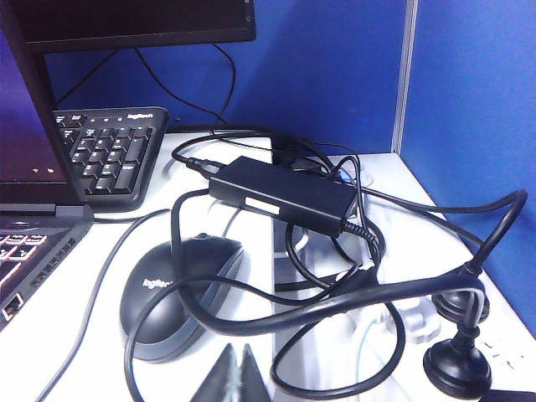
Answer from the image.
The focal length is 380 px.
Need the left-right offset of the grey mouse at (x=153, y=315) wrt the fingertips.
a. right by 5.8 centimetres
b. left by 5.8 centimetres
b
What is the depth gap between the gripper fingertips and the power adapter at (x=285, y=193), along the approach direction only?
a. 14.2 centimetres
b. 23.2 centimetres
b
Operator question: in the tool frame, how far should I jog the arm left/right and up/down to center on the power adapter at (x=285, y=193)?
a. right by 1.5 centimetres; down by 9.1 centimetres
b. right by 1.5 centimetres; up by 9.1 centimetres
a
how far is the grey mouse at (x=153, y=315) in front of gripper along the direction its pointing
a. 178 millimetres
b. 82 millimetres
b
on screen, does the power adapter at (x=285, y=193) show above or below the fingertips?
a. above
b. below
a
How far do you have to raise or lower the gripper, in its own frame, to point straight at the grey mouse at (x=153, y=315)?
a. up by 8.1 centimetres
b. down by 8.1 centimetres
b
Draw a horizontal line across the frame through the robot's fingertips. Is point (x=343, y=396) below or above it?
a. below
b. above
a
